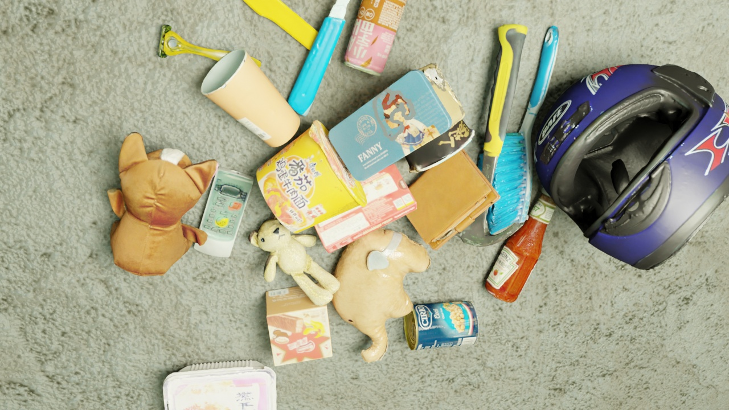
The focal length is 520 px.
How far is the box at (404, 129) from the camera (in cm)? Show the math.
Endpoints: (339, 156), (450, 86)
True size ~ 17.3 cm
Apparent size = sqrt((450 - 339)**2 + (156 - 86)**2) = 131 px
Distance from the camera = focal length * true size / apparent size = 520 * 17.3 / 131 = 68.7 cm
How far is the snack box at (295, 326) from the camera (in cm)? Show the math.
Endpoints: (293, 286), (306, 361)
True size ~ 12.1 cm
Apparent size = sqrt((306 - 293)**2 + (361 - 286)**2) = 76 px
Distance from the camera = focal length * true size / apparent size = 520 * 12.1 / 76 = 82.8 cm
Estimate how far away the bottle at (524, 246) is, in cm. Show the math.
Endpoints: (550, 197), (495, 297)
True size ~ 19.0 cm
Apparent size = sqrt((550 - 495)**2 + (297 - 197)**2) = 114 px
Distance from the camera = focal length * true size / apparent size = 520 * 19.0 / 114 = 86.7 cm
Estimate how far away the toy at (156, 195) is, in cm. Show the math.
Endpoints: (136, 132), (136, 275)
True size ~ 19.5 cm
Apparent size = 275 - 132 = 143 px
Distance from the camera = focal length * true size / apparent size = 520 * 19.5 / 143 = 70.9 cm
